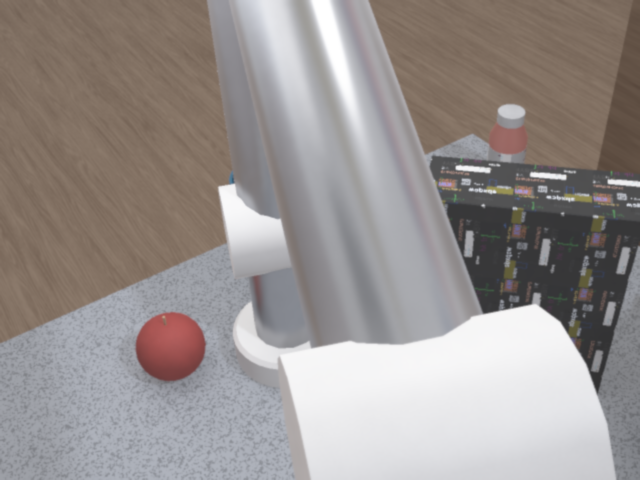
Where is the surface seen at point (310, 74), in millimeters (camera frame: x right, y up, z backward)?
(-4, 64, -325)

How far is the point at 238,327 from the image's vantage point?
0.81 m

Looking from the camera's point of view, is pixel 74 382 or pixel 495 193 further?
pixel 74 382

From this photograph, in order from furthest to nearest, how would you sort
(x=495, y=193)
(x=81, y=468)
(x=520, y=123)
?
(x=520, y=123) → (x=81, y=468) → (x=495, y=193)

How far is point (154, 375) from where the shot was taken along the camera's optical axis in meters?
0.78

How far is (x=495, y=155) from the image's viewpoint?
37.86 inches

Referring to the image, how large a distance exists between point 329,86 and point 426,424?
140 millimetres

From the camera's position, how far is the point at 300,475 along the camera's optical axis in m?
0.27

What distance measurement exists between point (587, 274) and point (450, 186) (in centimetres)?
13.2

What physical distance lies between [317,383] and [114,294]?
0.69 m

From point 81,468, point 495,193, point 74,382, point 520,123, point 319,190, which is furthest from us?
point 520,123

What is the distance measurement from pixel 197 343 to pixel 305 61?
497 millimetres

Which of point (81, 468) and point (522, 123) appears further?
point (522, 123)

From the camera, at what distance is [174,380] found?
791mm

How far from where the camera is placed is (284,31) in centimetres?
34.1

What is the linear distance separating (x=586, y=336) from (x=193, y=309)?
15.58 inches

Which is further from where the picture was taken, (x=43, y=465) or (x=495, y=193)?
(x=43, y=465)

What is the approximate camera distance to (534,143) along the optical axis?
2.64 meters

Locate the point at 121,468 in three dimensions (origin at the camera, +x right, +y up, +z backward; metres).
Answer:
(-0.175, -0.201, -0.736)

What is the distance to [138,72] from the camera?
10.164ft

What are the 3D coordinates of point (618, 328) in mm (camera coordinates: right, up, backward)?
(297, -88, -832)

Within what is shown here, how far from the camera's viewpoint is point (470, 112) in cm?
279.4

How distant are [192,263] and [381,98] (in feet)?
2.09
